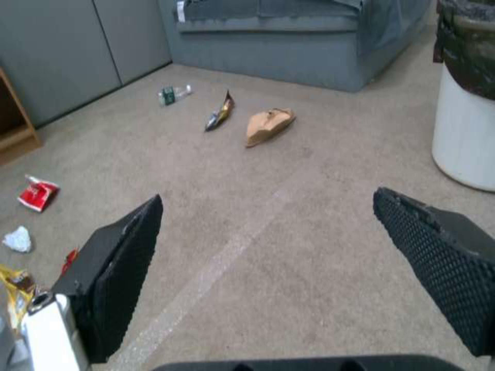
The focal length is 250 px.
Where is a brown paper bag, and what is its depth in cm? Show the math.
Location: (269, 124)
Endpoints: (246, 134), (292, 111)
Apparent size = sqrt((292 - 246)^2 + (134 - 111)^2) = 51 px
Physical size: about 17.2 cm
Distance = focal length * physical size / apparent size = 250 * 17.2 / 51 = 84.3 cm
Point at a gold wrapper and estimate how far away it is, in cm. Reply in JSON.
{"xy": [220, 112], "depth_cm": 93.9}
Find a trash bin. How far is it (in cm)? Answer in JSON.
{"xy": [464, 118], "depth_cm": 49.0}
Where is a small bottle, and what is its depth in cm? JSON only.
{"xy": [174, 94], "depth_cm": 124.3}
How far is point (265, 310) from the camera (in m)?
0.434
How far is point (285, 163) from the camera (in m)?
0.721
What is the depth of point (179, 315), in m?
0.456
